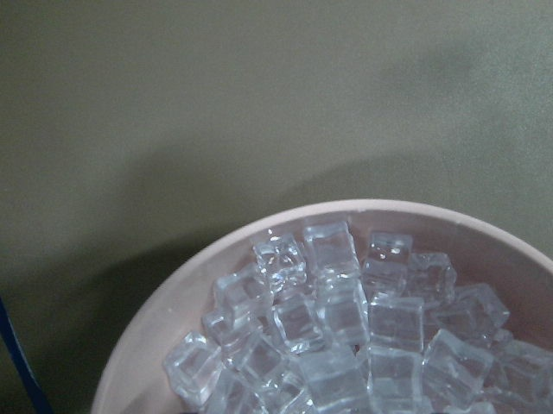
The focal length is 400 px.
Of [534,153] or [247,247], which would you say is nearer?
[247,247]

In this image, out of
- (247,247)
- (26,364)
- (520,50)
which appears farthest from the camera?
(26,364)

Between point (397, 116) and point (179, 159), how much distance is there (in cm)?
12.8

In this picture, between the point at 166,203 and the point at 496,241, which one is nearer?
the point at 496,241

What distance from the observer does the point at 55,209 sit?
9.38 inches

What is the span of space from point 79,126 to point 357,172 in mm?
164

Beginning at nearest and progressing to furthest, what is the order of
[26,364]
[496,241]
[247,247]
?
1. [496,241]
2. [247,247]
3. [26,364]

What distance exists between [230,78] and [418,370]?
0.591 feet

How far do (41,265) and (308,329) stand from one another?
16.8cm

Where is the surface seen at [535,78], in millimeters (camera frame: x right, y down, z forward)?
(145, -72, 224)

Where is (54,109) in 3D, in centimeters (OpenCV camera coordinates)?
(-13.1, -5.7, 23.4)

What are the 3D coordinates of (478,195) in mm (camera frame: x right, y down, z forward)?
(115, -6, 230)

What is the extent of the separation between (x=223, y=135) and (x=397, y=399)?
0.532ft

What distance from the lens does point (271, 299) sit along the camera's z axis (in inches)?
7.44

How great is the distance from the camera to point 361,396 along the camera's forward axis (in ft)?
0.583

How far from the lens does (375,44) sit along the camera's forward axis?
22.6cm

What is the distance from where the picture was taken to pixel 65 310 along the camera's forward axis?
0.794 ft

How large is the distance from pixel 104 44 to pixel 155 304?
0.168 m

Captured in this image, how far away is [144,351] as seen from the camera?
0.162 meters

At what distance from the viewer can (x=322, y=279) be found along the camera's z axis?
0.184 meters

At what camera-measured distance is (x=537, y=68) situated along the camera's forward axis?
22.4 cm

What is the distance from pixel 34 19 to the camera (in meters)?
0.231

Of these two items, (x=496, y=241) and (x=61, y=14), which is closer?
(x=496, y=241)
